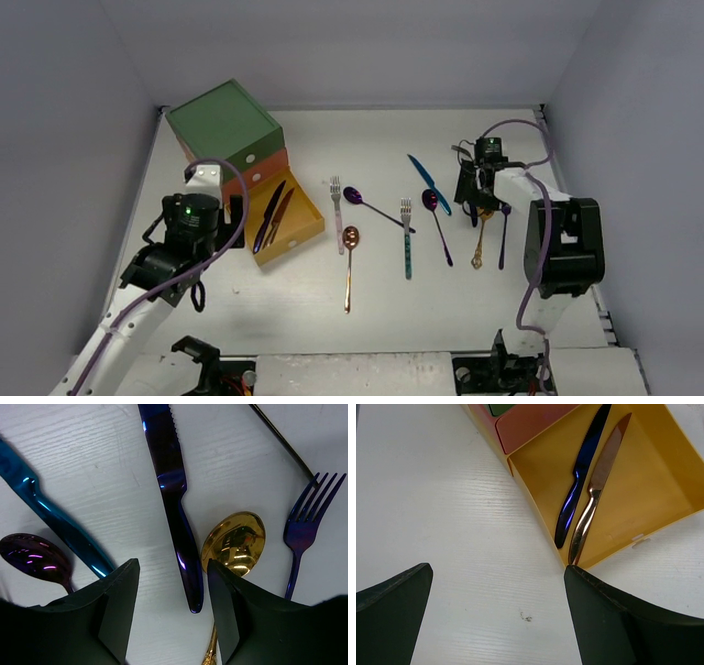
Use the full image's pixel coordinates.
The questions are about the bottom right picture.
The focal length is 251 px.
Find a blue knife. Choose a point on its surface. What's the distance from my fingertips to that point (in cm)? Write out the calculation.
Where the fingertips would meet: pixel (497, 569), depth ~ 14.9 cm
Blue knife: pixel (576, 486), depth ~ 33.0 cm
Ahead = object depth - fingertip depth = 33.0 - 14.9 = 18.1 cm
Right of the fingertips ~ 9.8 cm
Down from the fingertips ~ -9.0 cm
Distance = sqrt(ahead**2 + right**2 + down**2) = sqrt(18.1**2 + 9.8**2 + (-9.0)**2) = 22.5 cm
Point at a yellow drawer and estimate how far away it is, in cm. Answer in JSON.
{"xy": [663, 467], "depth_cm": 32.1}
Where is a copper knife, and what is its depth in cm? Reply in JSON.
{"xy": [596, 491], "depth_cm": 32.6}
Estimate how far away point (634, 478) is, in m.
0.325
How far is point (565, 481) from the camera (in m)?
0.336
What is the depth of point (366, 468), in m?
0.382
